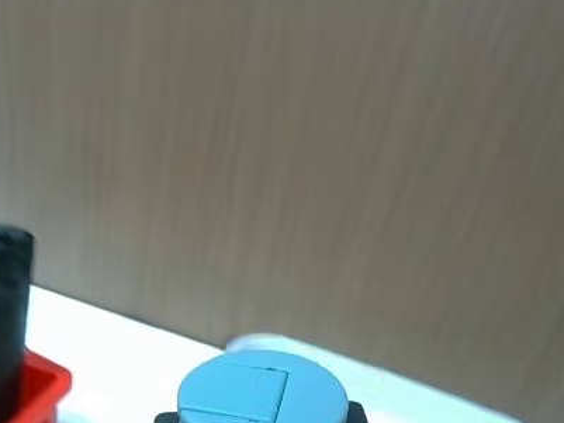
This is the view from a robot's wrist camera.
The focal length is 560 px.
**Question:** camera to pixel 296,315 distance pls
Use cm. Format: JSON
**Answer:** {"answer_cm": 48.6}

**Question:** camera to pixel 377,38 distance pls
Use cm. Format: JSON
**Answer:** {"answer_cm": 39.5}

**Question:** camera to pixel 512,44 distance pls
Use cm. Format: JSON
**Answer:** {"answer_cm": 37.8}

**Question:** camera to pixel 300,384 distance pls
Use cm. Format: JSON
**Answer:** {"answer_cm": 14.4}

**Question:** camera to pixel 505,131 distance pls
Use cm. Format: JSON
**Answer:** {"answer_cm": 39.7}

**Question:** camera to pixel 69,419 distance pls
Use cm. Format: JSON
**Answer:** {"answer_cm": 39.4}

